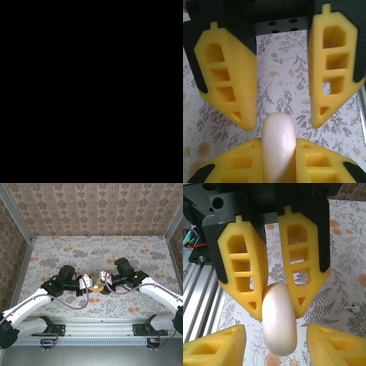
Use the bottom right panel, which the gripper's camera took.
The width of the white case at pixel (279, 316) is 0.019 m.
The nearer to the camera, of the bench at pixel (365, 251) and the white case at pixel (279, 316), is the white case.
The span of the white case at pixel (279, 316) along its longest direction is 0.042 m.
